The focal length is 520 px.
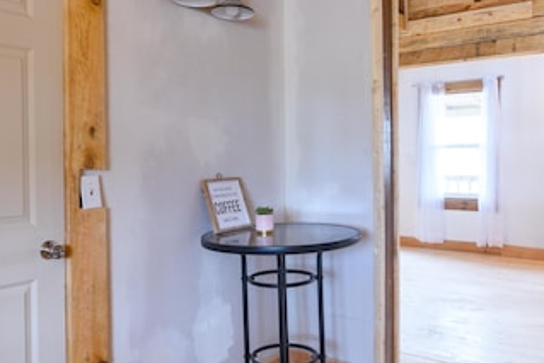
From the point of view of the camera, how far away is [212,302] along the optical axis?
248 centimetres

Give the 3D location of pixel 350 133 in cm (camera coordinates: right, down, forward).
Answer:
(41, -25, 268)

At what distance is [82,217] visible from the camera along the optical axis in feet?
6.12

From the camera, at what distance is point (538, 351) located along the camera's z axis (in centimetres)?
323

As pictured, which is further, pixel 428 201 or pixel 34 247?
pixel 428 201

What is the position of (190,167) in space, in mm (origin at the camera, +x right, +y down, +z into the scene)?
(-369, -63, 2333)

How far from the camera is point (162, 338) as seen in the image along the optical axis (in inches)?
87.8

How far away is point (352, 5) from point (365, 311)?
157 centimetres

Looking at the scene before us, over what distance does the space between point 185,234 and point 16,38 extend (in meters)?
1.06

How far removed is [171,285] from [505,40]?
5.14 m

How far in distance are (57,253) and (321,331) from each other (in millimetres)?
1254

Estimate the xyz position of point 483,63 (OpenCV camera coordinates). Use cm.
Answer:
(249, -139, 610)

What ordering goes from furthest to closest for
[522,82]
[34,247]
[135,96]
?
[522,82] > [135,96] > [34,247]

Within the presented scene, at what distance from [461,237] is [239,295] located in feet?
14.9

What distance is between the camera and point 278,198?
2870 millimetres

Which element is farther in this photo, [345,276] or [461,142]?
[461,142]

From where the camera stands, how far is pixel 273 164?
2.84 metres

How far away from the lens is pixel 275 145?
2.84 m

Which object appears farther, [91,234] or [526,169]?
[526,169]

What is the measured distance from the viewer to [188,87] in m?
2.30

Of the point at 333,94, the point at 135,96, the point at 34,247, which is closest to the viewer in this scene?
the point at 34,247

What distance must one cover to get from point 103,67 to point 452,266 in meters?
4.68

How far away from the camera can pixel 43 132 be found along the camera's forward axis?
175cm
